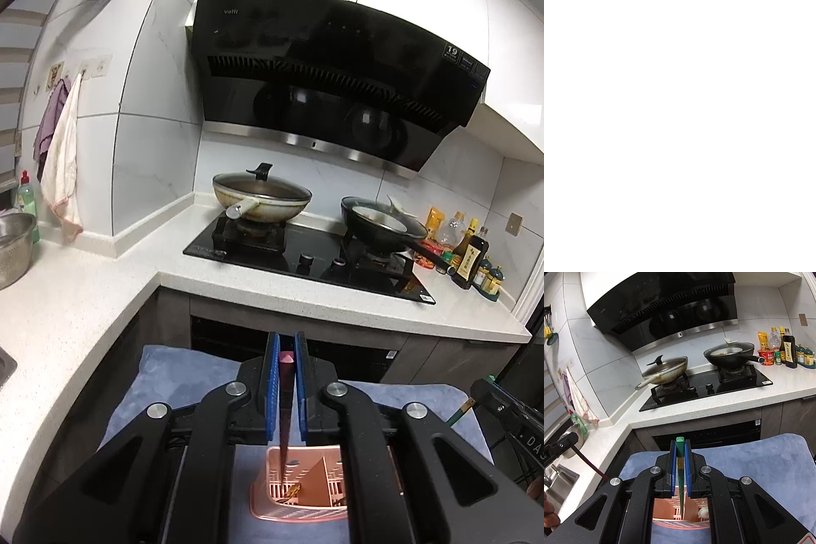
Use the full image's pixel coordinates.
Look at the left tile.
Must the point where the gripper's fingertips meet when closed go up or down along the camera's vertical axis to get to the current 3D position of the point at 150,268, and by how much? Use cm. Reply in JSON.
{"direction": "up", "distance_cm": 4.4}

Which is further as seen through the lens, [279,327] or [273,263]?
[273,263]

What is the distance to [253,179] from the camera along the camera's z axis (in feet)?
2.499

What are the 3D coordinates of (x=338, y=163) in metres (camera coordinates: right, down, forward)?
(0.269, -0.447, 0.972)

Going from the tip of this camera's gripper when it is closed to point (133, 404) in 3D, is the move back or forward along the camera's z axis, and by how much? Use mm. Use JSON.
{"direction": "forward", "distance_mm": 195}

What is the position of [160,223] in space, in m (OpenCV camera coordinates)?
(-0.374, -0.161, 0.798)

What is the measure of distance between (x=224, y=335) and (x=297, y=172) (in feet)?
2.330

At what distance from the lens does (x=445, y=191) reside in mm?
965

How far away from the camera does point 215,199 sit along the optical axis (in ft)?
3.532

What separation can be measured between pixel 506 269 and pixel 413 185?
1.979 feet

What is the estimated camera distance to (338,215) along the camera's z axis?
3.524ft

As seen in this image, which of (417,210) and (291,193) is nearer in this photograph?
(291,193)

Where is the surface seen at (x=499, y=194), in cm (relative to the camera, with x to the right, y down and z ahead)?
(114.6, -39.6, 87.8)

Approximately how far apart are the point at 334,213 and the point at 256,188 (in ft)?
1.495

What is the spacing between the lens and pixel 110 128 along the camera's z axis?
0.432 metres

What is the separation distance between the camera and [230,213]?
1.614 ft

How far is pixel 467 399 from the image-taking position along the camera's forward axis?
41.8 centimetres

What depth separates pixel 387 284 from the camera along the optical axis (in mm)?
728

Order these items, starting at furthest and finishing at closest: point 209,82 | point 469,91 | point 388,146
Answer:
point 388,146 → point 209,82 → point 469,91

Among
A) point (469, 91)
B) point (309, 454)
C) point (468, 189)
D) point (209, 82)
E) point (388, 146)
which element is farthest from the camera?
point (468, 189)

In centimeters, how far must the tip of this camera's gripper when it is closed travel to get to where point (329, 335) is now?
54.0

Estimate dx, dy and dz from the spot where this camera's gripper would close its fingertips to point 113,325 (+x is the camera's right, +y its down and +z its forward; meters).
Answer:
(-0.296, 0.063, 0.268)

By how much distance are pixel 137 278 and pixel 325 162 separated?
829mm

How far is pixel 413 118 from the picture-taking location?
2.231 ft

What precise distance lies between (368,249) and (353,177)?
1.179ft

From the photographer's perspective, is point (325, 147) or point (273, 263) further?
point (325, 147)

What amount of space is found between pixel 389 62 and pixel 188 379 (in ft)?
2.953
